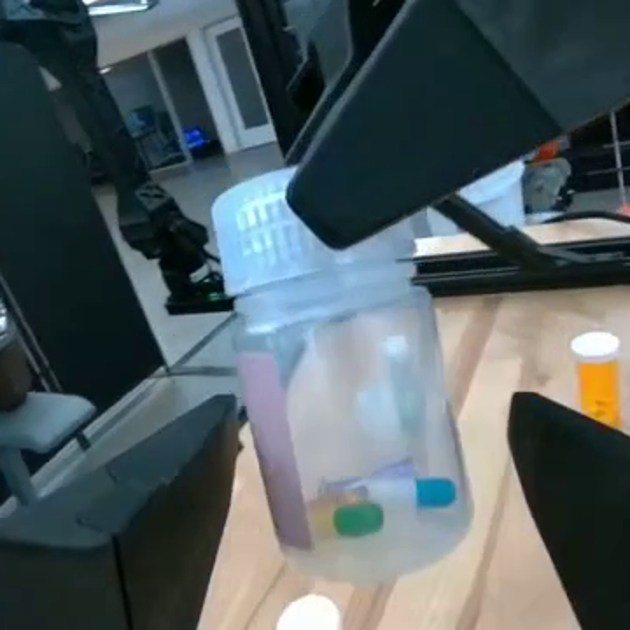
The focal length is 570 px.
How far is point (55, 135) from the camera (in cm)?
211.1
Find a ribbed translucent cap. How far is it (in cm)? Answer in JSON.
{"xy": [270, 247], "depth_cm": 8.1}
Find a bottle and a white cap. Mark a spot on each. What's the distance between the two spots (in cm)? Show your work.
Bottle: at (340, 357), depth: about 8.1 cm
White cap: at (597, 343), depth: about 34.7 cm
Difference across the image: about 16.9 cm
Depth difference = 34.7 - 8.1 = 26.6 cm
Distance = sqrt(difference across the image^2 + depth difference^2) = sqrt(16.9^2 + 26.6^2) = 31.5 cm
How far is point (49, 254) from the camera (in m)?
2.101
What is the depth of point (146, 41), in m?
4.563
